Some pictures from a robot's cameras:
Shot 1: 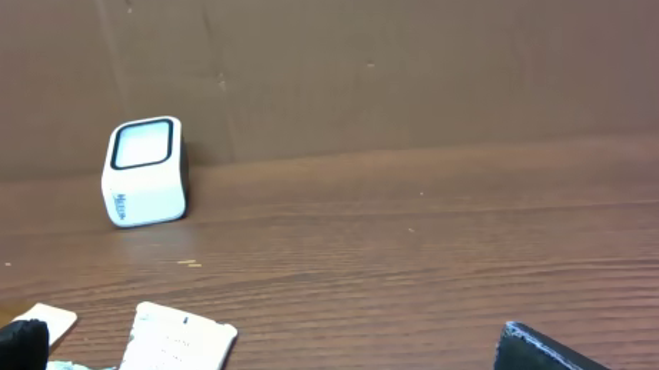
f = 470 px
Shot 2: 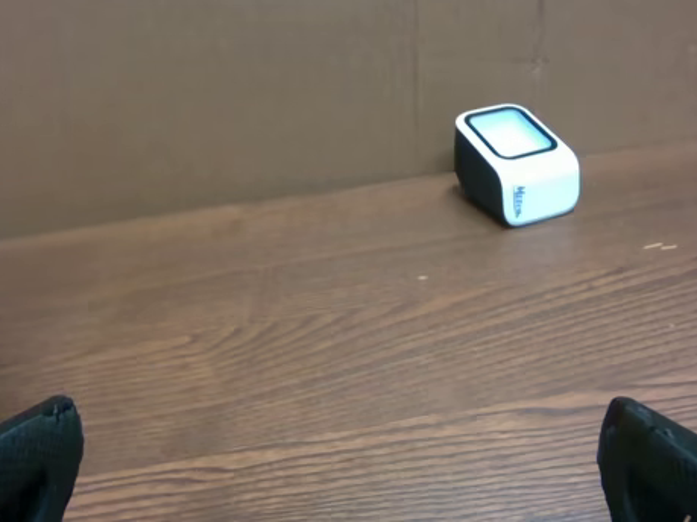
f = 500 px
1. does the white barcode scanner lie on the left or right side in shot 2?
right
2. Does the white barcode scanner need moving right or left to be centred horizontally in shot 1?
right
